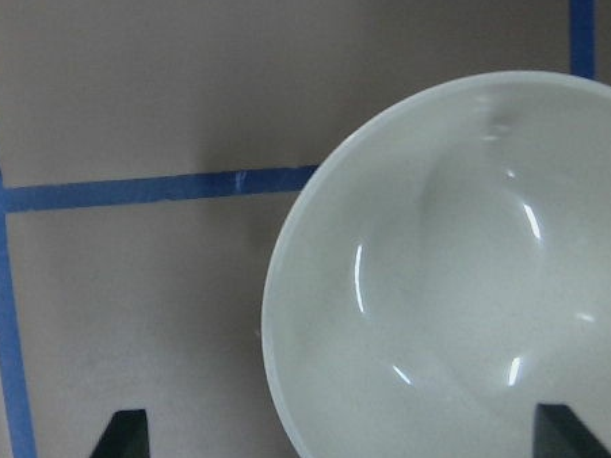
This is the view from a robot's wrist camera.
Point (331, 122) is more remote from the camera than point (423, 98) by 68 mm.
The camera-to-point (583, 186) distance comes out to 235 mm.
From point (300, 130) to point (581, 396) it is 146 mm.
